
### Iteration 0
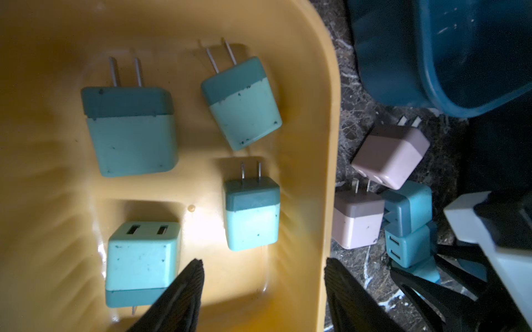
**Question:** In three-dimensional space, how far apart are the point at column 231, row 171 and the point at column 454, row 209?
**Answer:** About 6.9 inches


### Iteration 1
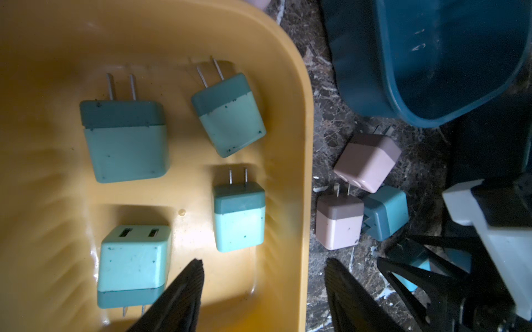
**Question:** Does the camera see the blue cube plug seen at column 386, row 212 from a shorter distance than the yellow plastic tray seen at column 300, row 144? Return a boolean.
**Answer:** False

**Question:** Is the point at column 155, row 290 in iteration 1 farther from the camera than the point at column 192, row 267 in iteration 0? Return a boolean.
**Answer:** True

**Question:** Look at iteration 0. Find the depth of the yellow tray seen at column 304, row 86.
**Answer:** About 4.4 inches

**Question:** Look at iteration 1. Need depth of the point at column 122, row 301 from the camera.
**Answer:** About 5.0 inches

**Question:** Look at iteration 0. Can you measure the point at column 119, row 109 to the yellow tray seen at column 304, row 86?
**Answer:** About 4.2 inches

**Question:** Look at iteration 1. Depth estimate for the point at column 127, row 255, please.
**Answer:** About 4.9 inches

